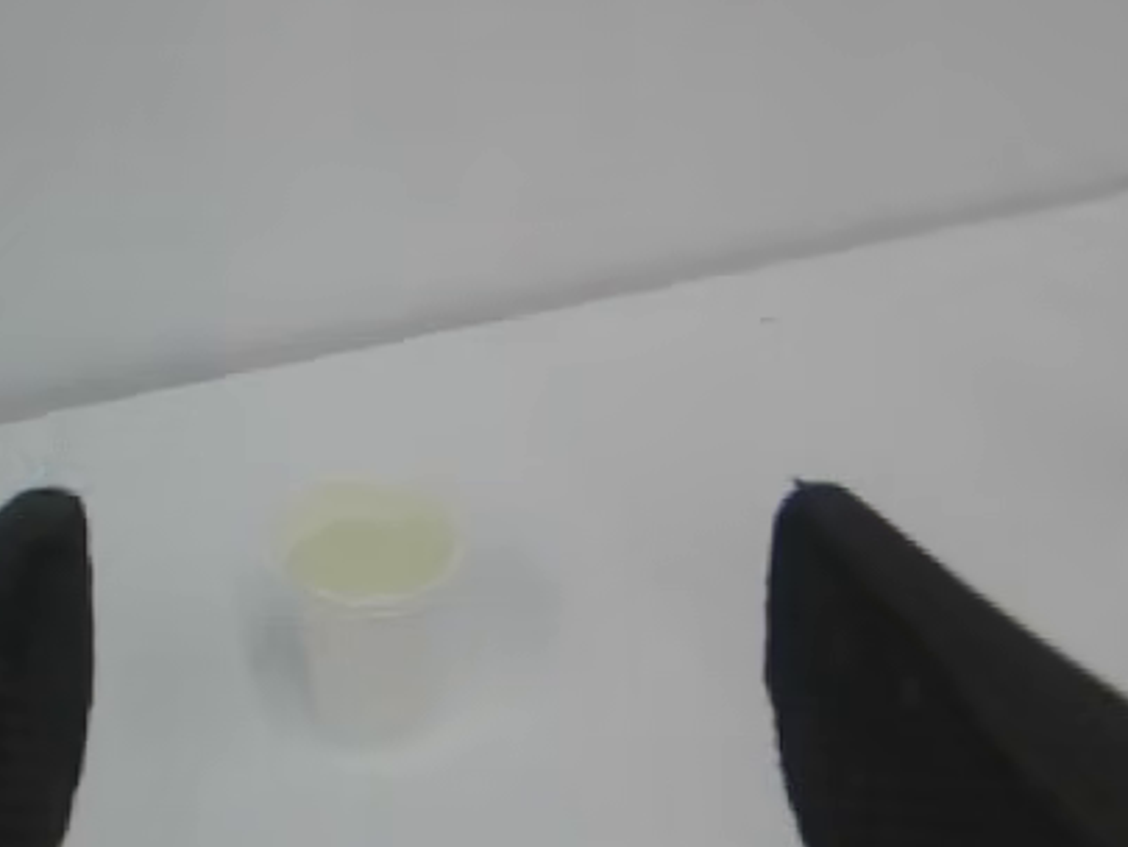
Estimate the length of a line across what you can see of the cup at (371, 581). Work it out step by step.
Physical size ≈ 9.7 cm
Edges: (371, 486), (371, 742)
Apparent size = 742 − 486 = 256 px
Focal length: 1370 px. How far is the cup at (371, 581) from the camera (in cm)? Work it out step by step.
Distance = focal length × physical size ÷ apparent size = 1370 × 9.7 ÷ 256 = 51.9 cm
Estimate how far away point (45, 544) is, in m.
0.11
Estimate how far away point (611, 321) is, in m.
0.79
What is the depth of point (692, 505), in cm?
64.2
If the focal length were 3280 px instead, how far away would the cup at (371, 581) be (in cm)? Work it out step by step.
Distance = focal length × physical size ÷ apparent size = 3280 × 9.7 ÷ 256 = 124.3 cm
